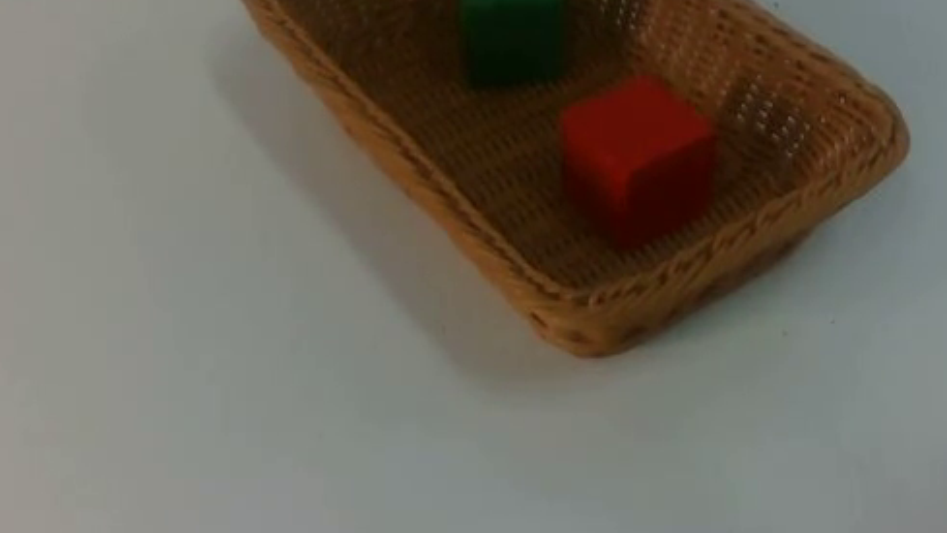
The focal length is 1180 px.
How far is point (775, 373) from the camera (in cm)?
50.2
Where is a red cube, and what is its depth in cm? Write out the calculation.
Position in the image: (636, 144)
Endpoints: (568, 193), (711, 127)
Span in pixels = √((711 − 568)² + (193 − 127)²) = 157 px
Actual span ≈ 7.0 cm
Distance from the camera = focal length × actual span ÷ span in pixels = 1180 × 7.0 ÷ 157 = 52.6 cm
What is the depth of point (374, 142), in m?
0.509
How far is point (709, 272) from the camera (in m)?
0.459
